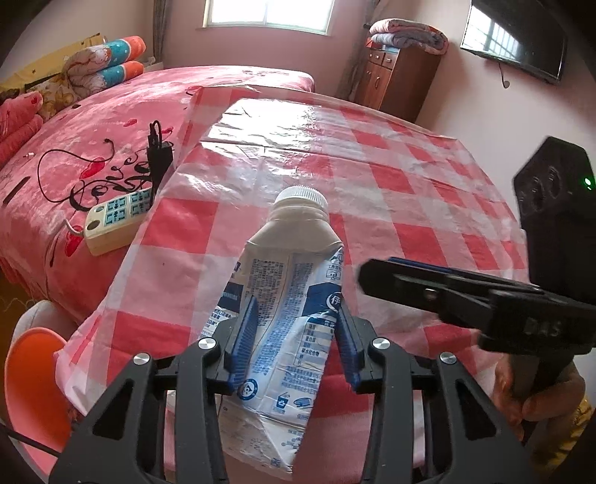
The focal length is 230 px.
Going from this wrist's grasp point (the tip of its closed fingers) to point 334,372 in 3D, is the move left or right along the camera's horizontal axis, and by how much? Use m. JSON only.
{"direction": "right", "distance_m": 0.025}

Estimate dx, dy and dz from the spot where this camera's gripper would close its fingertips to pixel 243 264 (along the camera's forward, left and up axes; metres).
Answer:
(0.007, 0.031, 0.022)

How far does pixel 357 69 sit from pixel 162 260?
2607mm

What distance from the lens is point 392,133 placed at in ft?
1.27

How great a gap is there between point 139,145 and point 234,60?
7.604ft

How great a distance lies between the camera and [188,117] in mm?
322

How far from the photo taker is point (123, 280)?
13.0cm

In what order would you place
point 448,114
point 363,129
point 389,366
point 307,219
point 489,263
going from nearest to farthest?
point 389,366
point 307,219
point 489,263
point 363,129
point 448,114

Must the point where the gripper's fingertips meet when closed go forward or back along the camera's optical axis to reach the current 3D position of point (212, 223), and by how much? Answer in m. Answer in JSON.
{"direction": "forward", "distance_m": 0.047}

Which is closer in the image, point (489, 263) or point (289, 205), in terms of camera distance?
point (289, 205)

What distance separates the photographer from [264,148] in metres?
0.26

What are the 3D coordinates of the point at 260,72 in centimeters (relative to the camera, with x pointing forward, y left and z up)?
(110.1, 20.6, 104.1)

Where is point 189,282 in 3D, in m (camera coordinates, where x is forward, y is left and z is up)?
(0.144, 0.073, -0.027)

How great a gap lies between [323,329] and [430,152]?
0.44 meters

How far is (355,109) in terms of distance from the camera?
419 millimetres

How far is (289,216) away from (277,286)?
4.3 cm

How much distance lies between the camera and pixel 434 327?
15.2 centimetres

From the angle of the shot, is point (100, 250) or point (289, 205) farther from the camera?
point (100, 250)

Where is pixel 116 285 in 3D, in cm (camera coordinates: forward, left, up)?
(12.7, 13.0, -3.0)

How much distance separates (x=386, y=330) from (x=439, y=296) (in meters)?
0.08

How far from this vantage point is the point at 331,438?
9.7cm

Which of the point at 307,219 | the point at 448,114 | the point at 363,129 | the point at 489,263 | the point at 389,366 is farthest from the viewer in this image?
the point at 448,114

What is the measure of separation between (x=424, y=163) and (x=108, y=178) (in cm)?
60.1

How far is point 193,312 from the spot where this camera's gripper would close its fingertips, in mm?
65

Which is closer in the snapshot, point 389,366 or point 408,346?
point 389,366

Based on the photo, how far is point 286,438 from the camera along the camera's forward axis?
2.61 inches

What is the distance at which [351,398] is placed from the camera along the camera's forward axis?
0.375ft
